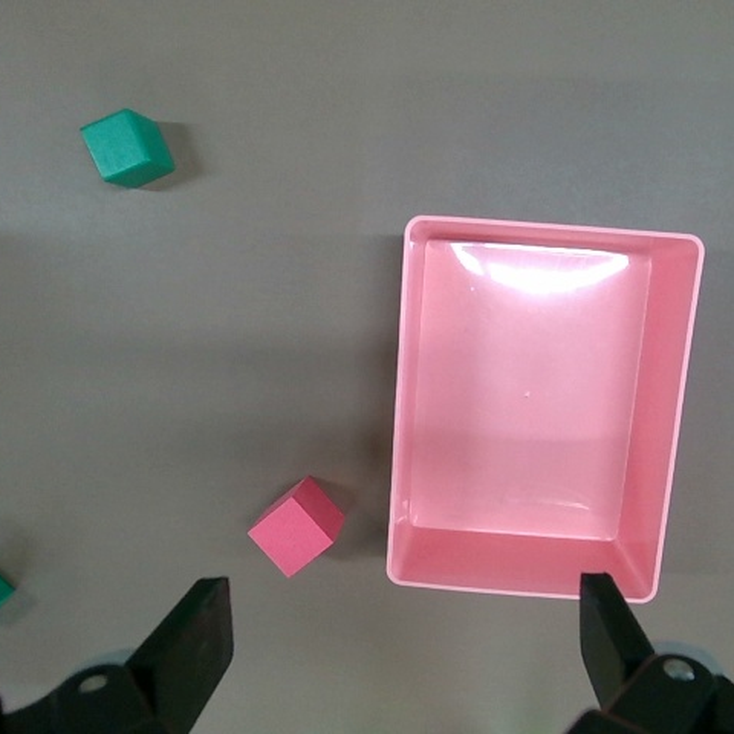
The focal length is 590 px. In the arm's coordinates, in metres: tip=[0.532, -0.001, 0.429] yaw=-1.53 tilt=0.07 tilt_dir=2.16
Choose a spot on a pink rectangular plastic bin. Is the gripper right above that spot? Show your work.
Pink rectangular plastic bin: at (542, 358)
Going straight down, the gripper lands at: (455, 364)
Gap right in the image ≈ 0.086 m
Gap up in the image ≈ 0.005 m
Image right, in the arm's axes = (cos(yaw), sin(yaw)) = (cos(-1.53), sin(-1.53)) = (0.041, -0.999)
Image up, in the arm's axes = (-sin(yaw), cos(yaw)) = (0.999, 0.041)
Move = gap right · image right + gap up · image up = 0.086 · (0.041, -0.999) + 0.005 · (0.999, 0.041) = (0.009, -0.086) m
Goal = tip + move = (0.532, -0.001) + (0.009, -0.086) = (0.541, -0.087) m
Length of the move = √(0.009² + (-0.086)²) = 0.086 m
Lined up (within 0.02 m)? 0.086 ≥ 0.02, so no
